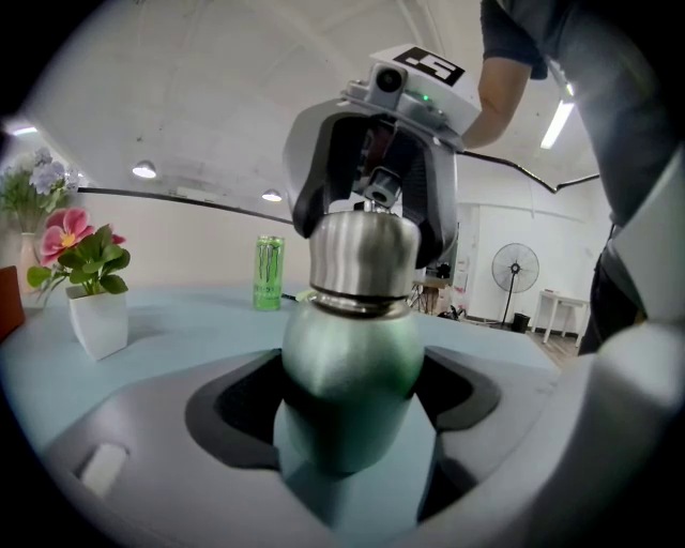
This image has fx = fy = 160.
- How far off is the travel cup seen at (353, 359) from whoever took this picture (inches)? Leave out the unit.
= 2.7
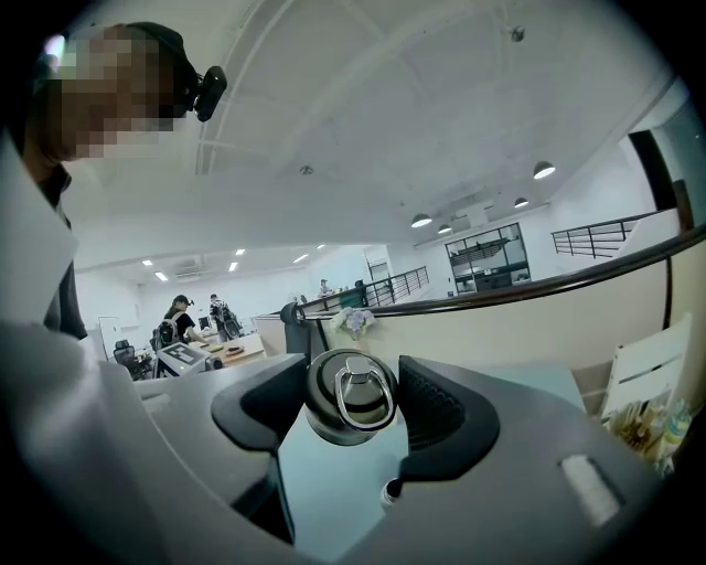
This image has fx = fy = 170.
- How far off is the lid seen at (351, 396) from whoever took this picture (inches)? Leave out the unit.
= 3.3
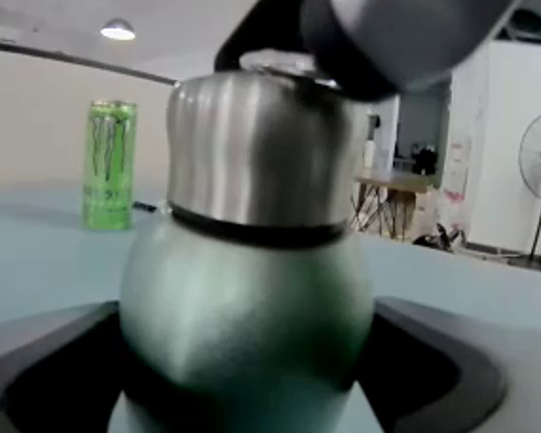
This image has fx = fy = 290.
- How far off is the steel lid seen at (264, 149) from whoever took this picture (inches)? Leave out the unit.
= 2.7
